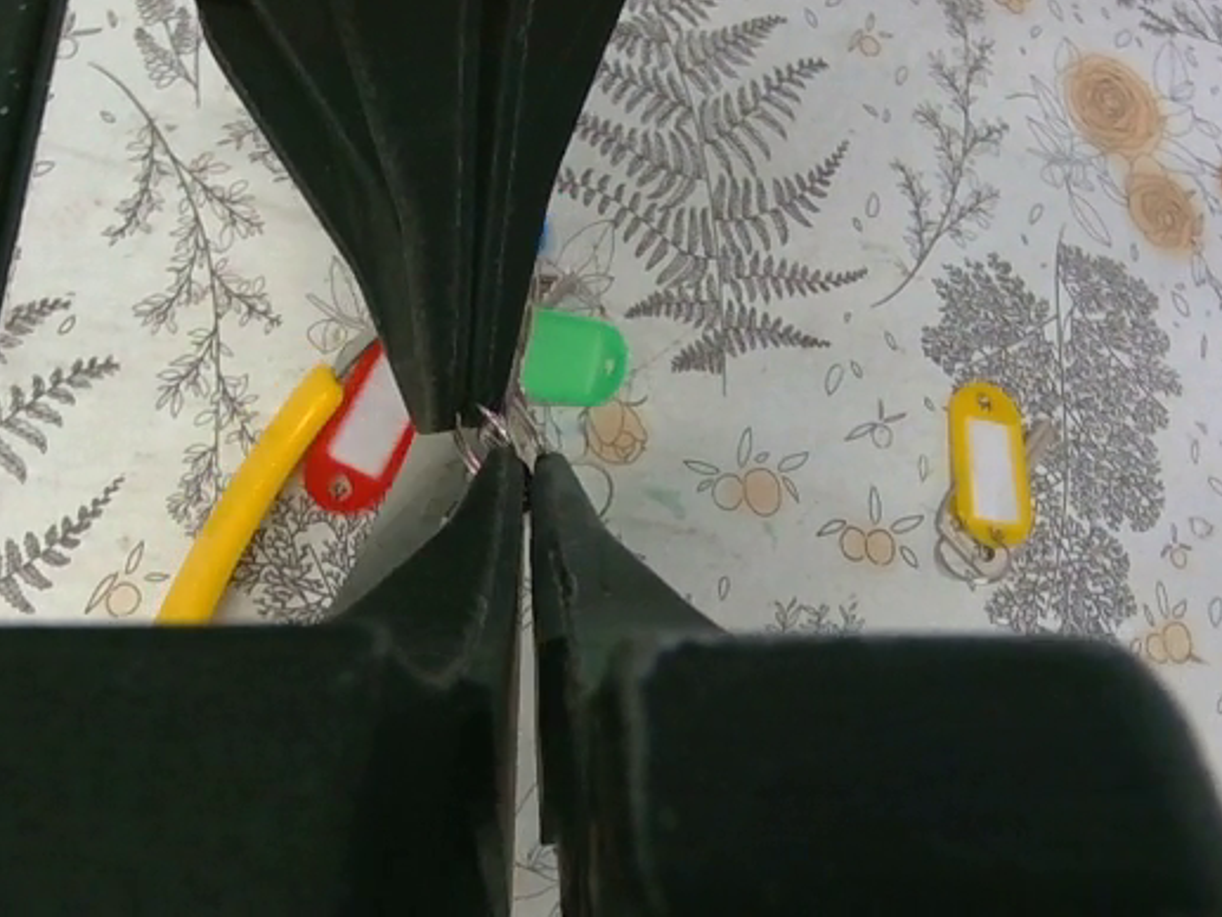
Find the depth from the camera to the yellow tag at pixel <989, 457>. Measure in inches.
around 10.3 in
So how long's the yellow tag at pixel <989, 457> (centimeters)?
around 4.8 cm
